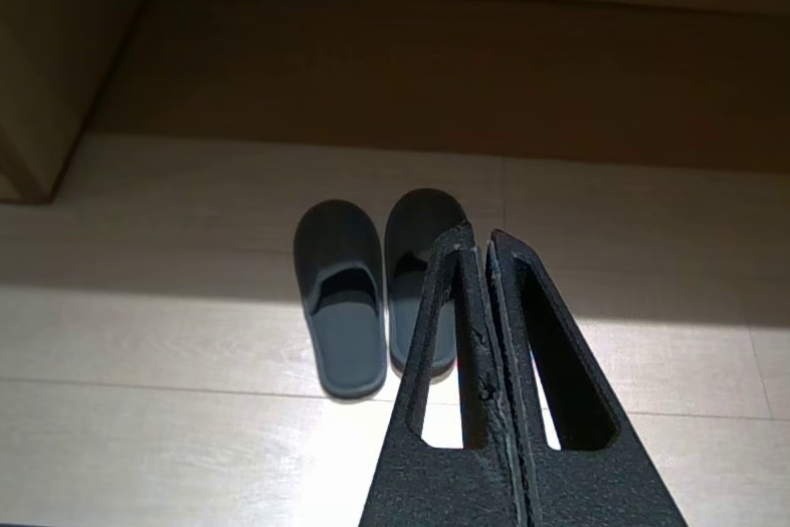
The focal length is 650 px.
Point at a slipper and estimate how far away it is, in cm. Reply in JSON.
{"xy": [337, 240], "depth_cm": 79.4}
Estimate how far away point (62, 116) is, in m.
0.877
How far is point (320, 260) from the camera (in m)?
0.779
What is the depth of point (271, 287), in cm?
81.7
